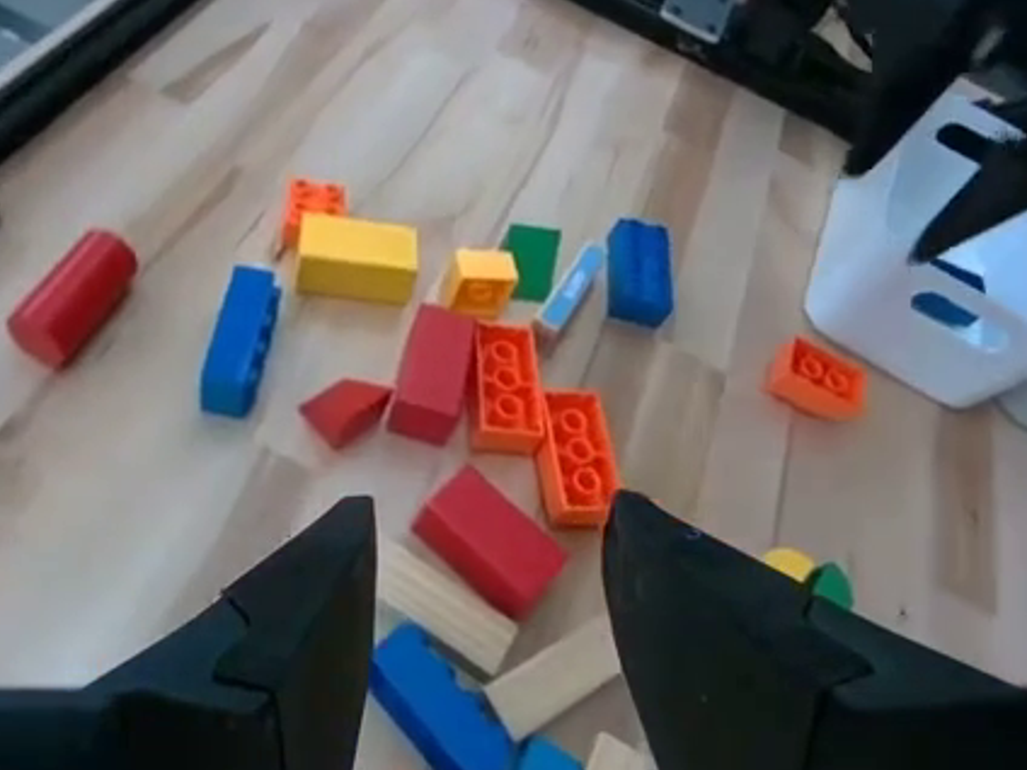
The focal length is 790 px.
<question>With y measured upward from the image's bottom edge, which of the red block located at (473, 526) or the orange brick located at (507, 381) comes first when sorting by y descending?
(a) the red block
(b) the orange brick</question>
<answer>(b)</answer>
<question>In a top-to-bottom list of what's in the photo, would the orange brick located at (507, 381) be placed after the blue brick located at (451, 730)?
(a) yes
(b) no</question>
<answer>(b)</answer>
